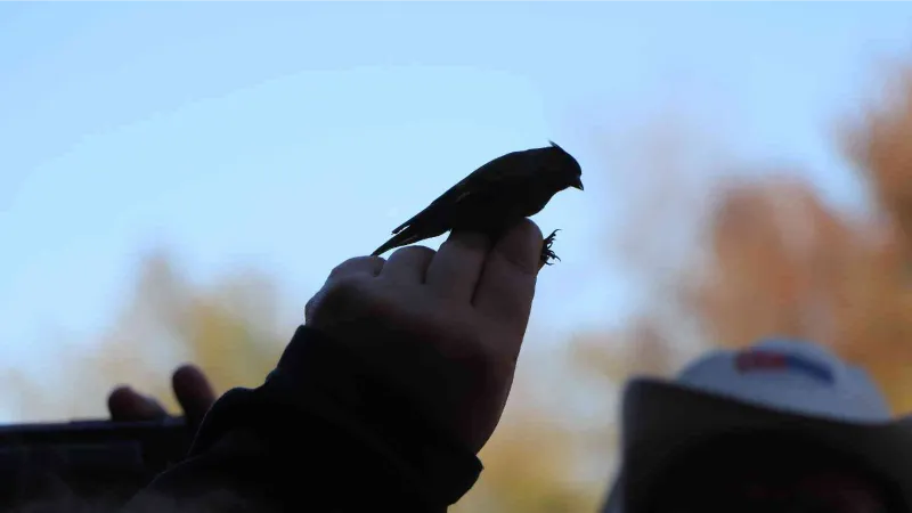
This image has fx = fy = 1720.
nearer item, the bird vs the surface at (x=729, y=361) = bird
distance camera to the surface at (x=391, y=434) (inches) = 28.6
the surface at (x=286, y=387) depth (from camera) (inches) = 28.8
range the bird at (x=495, y=197) to the surface at (x=729, y=361) (inches) = 17.7
depth of the surface at (x=750, y=404) (inches) = 47.1
distance from the surface at (x=286, y=387) to the surface at (x=750, y=404) (inches) = 21.4
